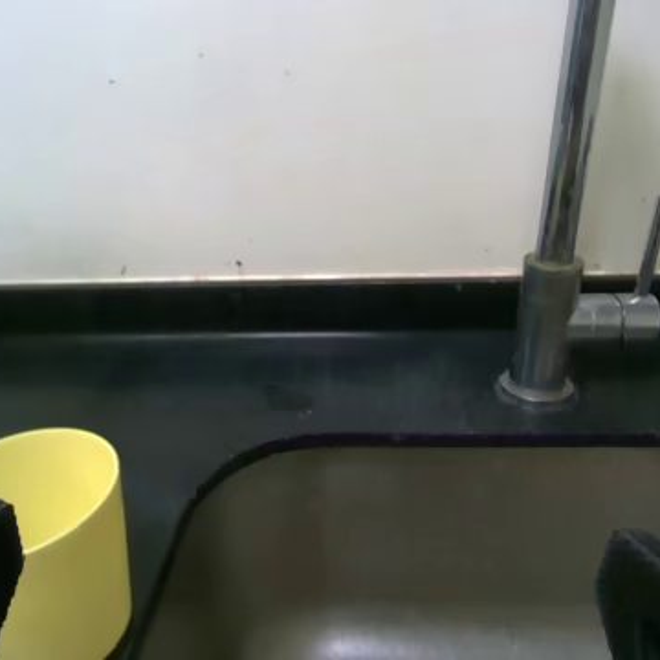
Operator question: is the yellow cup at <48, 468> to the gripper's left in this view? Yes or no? yes
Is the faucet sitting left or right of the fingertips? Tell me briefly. Right, no doubt.
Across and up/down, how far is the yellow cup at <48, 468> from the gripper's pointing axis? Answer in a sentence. Move 4.8 inches to the left and 4.2 inches down.
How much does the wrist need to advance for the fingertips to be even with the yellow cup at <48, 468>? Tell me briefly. Something like 5.5 inches.
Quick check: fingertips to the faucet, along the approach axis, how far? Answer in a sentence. I'd say 11.3 inches.
